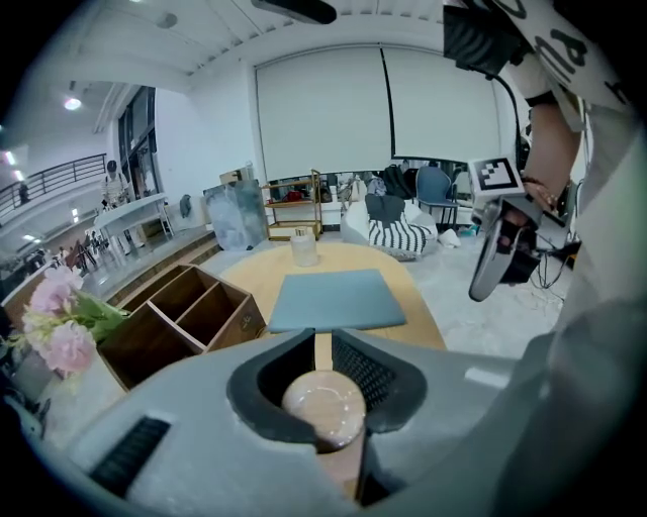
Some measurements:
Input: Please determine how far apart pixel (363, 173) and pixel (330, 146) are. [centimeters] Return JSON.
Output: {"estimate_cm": 57}
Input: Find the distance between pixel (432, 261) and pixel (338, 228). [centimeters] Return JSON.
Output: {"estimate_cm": 124}
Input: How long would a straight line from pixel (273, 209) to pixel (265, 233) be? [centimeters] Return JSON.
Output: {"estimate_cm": 36}
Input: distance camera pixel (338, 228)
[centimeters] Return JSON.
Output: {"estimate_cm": 207}
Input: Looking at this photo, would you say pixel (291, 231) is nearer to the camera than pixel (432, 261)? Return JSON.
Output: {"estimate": false}
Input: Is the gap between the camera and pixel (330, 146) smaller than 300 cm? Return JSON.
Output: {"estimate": true}
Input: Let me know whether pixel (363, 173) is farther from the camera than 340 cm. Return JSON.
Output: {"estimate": false}
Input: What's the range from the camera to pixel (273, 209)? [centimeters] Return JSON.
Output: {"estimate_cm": 205}
